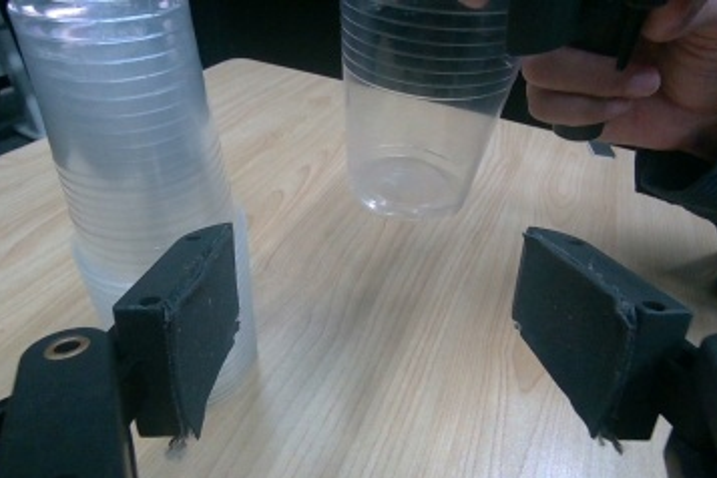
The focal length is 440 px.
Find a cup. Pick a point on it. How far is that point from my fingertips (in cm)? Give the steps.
Where the fingertips would meet: pixel (376, 266), depth ~ 11.2 cm
Cup: pixel (430, 71), depth ~ 13.3 cm
Ahead = object depth - fingertip depth = 13.3 - 11.2 = 2.1 cm
Right of the fingertips ~ 1.9 cm
Down from the fingertips ~ -5.9 cm
Distance = sqrt(ahead**2 + right**2 + down**2) = sqrt(2.1**2 + 1.9**2 + (-5.9)**2) = 6.5 cm
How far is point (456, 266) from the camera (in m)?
0.32
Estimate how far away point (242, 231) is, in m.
0.20
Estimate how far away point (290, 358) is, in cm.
24.6
